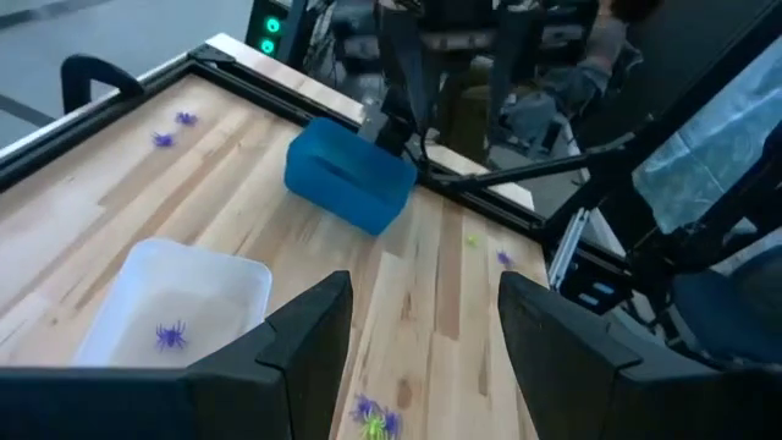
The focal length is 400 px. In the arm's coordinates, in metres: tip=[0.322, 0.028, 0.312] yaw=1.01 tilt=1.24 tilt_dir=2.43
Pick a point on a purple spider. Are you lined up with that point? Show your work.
Purple spider: pixel (169, 335)
Where the gripper would land if lowered vertically: below the image
Offset right in the image ≈ -0.110 m
Offset up in the image ≈ 0.146 m
Image right, in the arm's axes = (cos(yaw), sin(yaw)) = (cos(1.01), sin(1.01)) = (0.532, 0.847)
Image up, in the arm's axes = (-sin(yaw), cos(yaw)) = (-0.847, 0.532)
Move = offset right * image right + offset up * image up = -0.110 * (0.532, 0.847) + 0.146 * (-0.847, 0.532) = (-0.182, -0.015) m
New position = tip + move = (0.322, 0.028) + (-0.182, -0.015) = (0.140, 0.013) m
Length of the move = sqrt((-0.182)^2 + (-0.015)^2) = 0.183 m
Lined up (within 0.02 m)? 0.183 >= 0.02, so no
